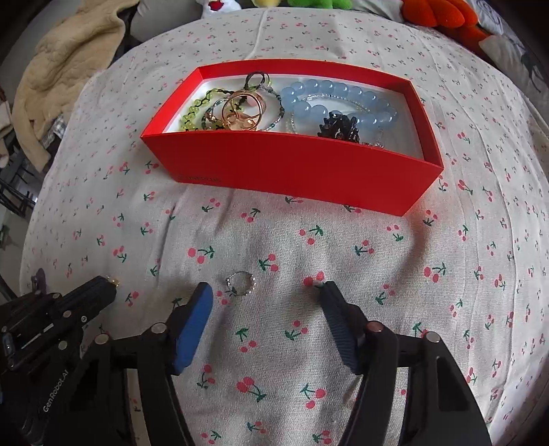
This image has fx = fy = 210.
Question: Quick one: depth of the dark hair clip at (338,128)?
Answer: It's roughly 3.9 inches from the lens.

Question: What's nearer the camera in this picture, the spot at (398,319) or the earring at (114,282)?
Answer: the spot at (398,319)

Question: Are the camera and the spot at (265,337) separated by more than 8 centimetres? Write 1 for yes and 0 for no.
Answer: 1

